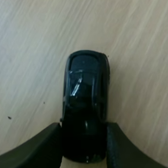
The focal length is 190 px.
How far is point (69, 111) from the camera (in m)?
0.107
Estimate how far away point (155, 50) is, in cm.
13.1
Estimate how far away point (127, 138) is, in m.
0.095
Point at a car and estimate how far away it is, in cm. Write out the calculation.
Location: (86, 92)
Edge pixels: (81, 162), (87, 50)
Apparent span = sqrt((87 - 81)**2 + (162 - 50)**2) = 112 px
True span ~ 6.6 cm
Distance from the camera = focal length * true span / apparent span = 190 * 6.6 / 112 = 11.2 cm
